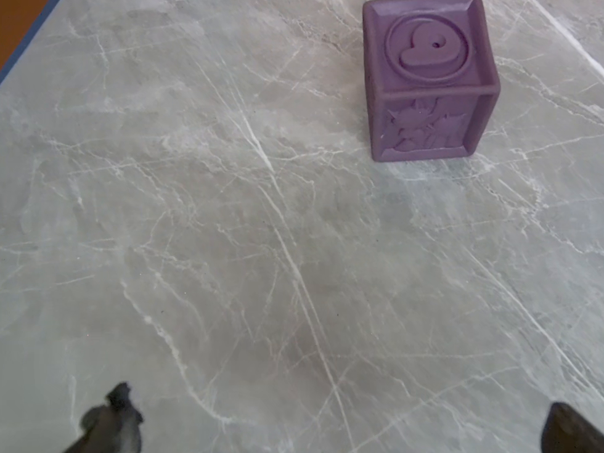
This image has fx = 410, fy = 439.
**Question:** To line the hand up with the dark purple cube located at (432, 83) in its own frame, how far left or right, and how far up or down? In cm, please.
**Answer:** right by 3.9; up by 4.6

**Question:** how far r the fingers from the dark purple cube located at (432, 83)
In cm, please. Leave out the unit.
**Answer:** 13.4

